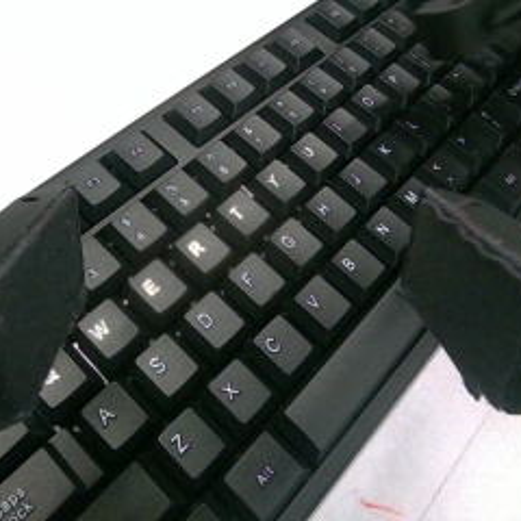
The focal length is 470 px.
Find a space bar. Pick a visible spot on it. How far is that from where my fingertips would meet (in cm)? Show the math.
Where the fingertips would meet: pixel (233, 240), depth ≈ 10.8 cm
Space bar: pixel (322, 411), depth ≈ 13.1 cm
Forward = object depth - fingertip depth = 13.1 - 10.8 = 2.3 cm
Right of the fingertips ≈ 2.6 cm
Down from the fingertips ≈ 4.7 cm
Distance = √(forward² + right² + down²) = √(2.3² + 2.6² + 4.7²) = 5.8 cm
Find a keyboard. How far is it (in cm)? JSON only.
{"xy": [242, 357], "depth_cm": 13.5}
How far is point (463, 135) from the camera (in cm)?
18.0
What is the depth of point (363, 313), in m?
0.148
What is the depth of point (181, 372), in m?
0.130
